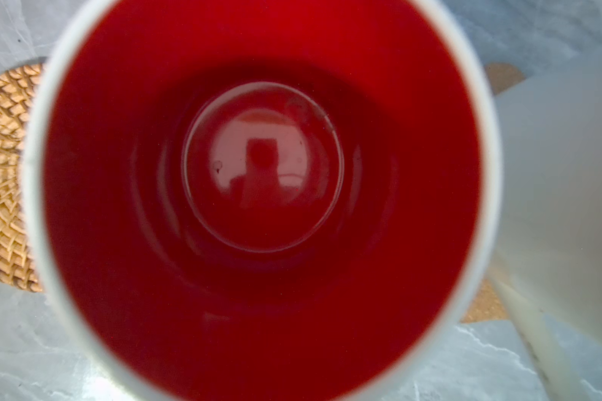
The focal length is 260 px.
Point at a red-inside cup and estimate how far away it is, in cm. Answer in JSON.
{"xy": [264, 159], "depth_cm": 11.9}
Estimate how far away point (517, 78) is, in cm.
13.0
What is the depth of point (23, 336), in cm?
13.4
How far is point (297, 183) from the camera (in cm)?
11.9
